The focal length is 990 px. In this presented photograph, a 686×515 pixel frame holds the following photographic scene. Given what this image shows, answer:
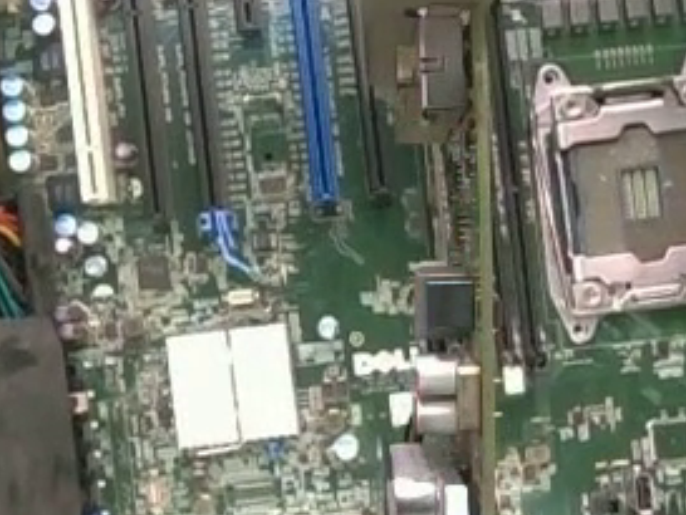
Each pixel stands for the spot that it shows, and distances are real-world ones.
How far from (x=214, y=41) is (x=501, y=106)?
0.108 meters

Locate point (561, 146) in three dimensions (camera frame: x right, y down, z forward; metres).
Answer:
(0.080, -0.040, 0.362)

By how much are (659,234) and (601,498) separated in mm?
100

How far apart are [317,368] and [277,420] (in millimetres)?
25

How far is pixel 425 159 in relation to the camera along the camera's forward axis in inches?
14.40

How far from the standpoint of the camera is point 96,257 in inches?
14.45

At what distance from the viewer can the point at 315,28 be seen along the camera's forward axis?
367 millimetres

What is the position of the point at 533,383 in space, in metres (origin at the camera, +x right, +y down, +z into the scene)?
(0.071, 0.047, 0.362)

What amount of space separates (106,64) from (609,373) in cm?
21.8

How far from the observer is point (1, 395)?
11.34 inches

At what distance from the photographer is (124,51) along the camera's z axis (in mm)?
373

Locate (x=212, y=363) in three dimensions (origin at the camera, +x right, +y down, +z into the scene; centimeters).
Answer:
(-4.7, 3.9, 36.1)

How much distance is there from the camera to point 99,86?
0.367 meters

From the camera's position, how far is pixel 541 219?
1.194ft

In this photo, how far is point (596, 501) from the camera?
0.360 m

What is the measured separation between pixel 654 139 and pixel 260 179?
0.480ft

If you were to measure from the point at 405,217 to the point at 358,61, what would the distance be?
6.0cm

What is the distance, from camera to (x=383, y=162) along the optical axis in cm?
36.8
